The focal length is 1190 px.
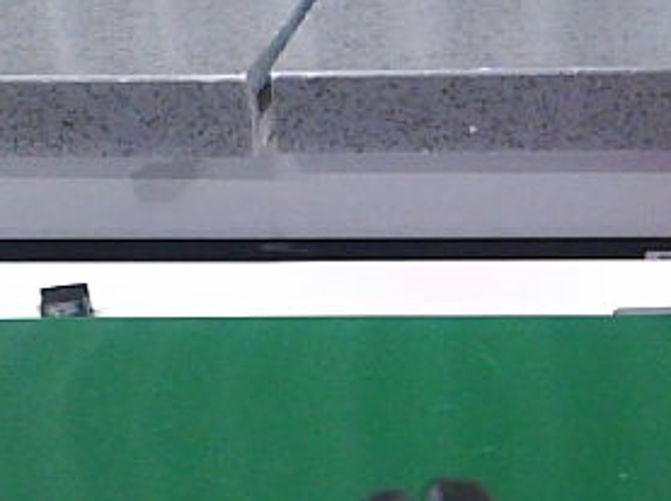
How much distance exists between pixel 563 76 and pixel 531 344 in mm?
183

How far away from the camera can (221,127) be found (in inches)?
21.06

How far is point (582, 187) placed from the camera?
540 mm

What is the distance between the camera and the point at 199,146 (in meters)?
0.54

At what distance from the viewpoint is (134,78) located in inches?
20.89

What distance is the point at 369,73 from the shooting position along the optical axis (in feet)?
1.70

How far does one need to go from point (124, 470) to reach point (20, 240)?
303 millimetres

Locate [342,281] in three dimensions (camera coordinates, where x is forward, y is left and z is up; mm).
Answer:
(549, -3, -15)

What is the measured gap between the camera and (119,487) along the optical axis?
1.023ft

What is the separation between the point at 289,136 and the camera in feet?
1.76

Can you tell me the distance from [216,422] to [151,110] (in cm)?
23.5

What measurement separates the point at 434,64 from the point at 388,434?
0.797 ft

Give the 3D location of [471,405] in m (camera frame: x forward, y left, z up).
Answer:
(0.331, -0.038, -0.043)

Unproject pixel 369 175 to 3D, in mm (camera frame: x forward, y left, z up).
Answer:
(552, -16, 35)

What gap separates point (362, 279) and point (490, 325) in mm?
186

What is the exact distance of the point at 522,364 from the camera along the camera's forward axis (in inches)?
13.66

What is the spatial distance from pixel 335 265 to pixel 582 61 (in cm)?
14.9

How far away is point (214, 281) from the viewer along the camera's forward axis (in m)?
0.56
